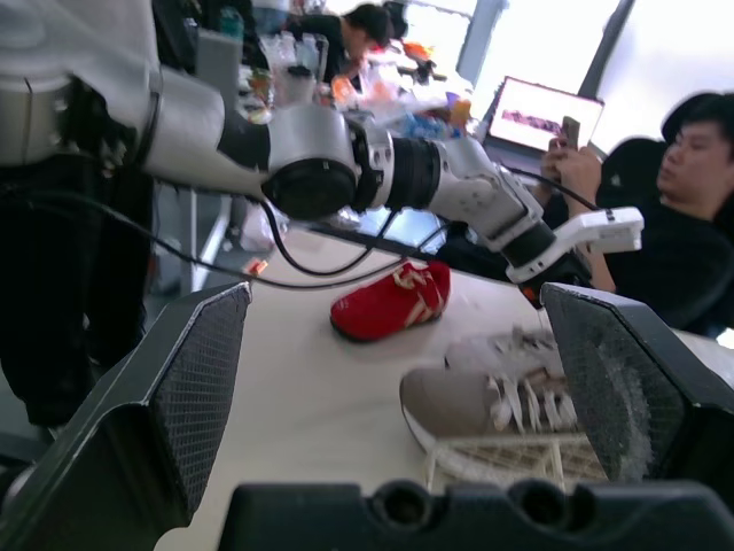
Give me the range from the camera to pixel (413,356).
Around 0.511 m.
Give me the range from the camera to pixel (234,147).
Around 0.302 m.
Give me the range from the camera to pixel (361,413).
Around 0.425 m.
